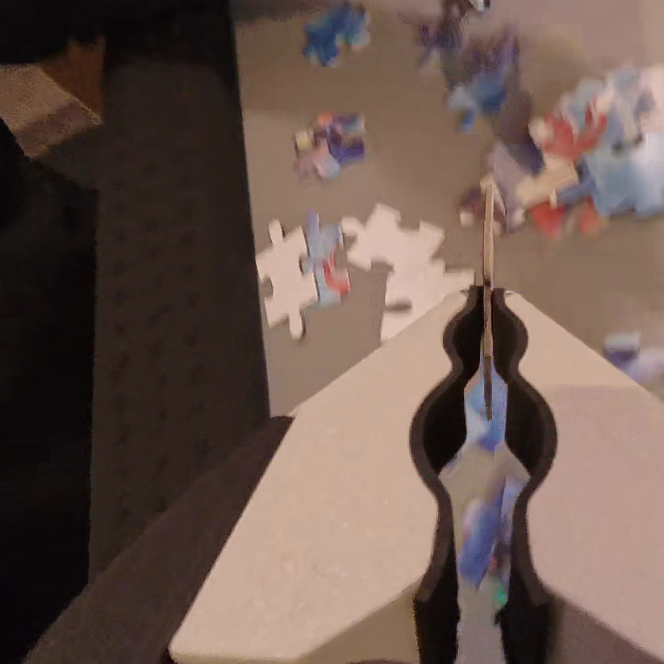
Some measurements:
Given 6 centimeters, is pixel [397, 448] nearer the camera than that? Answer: No
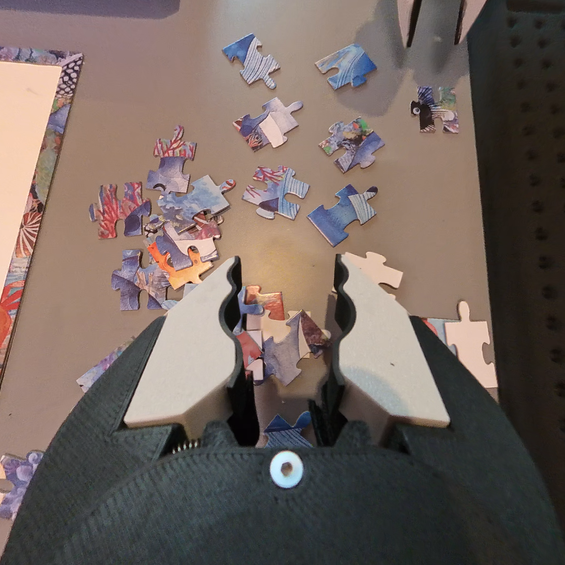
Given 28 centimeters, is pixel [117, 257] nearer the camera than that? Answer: Yes
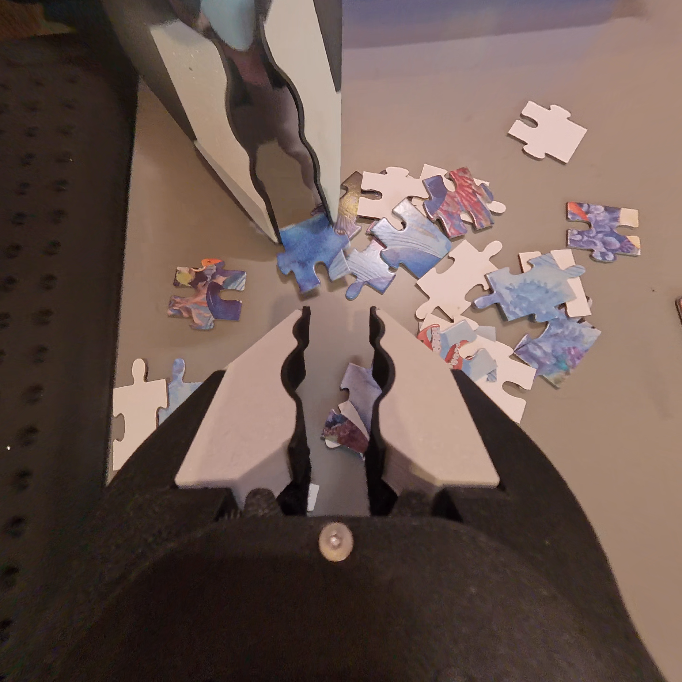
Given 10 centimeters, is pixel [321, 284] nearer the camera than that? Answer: No
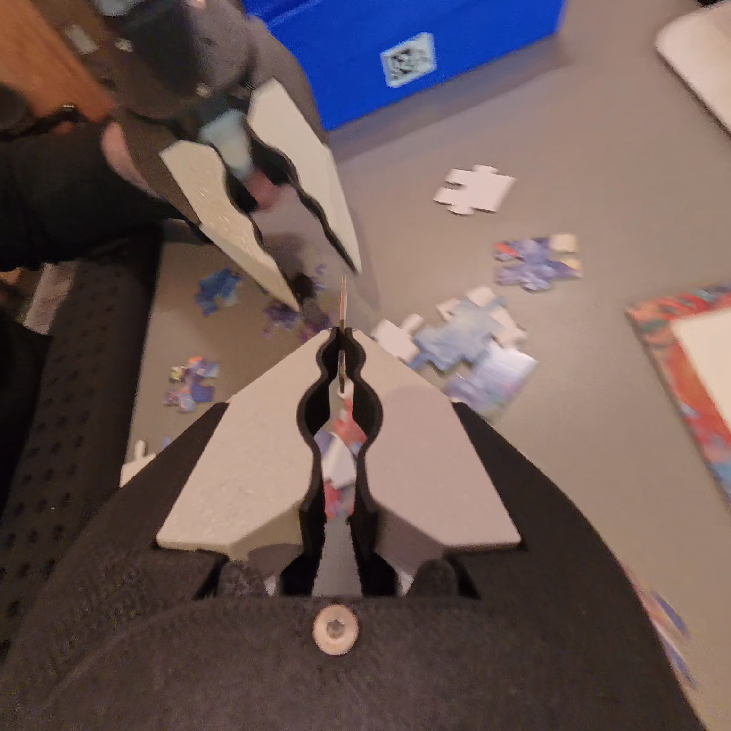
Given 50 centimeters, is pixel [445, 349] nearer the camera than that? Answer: Yes
